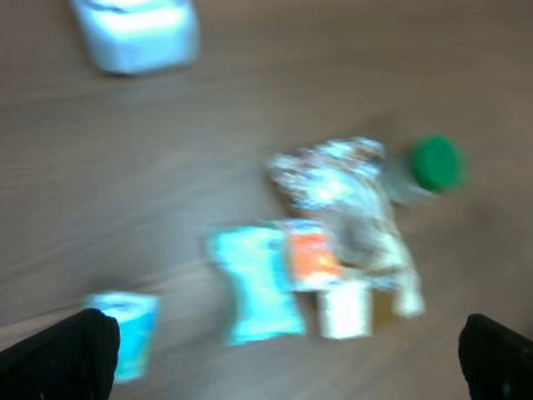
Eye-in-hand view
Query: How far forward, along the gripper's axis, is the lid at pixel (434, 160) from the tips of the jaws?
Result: ~31.7 centimeters
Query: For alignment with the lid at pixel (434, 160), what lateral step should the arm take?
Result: 16.6 centimeters right
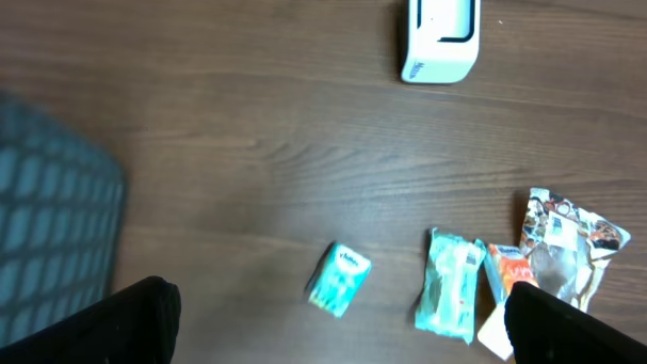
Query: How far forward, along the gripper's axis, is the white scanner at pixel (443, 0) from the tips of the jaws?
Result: ~38.7 centimeters
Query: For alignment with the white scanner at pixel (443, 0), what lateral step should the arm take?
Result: 12.1 centimeters right
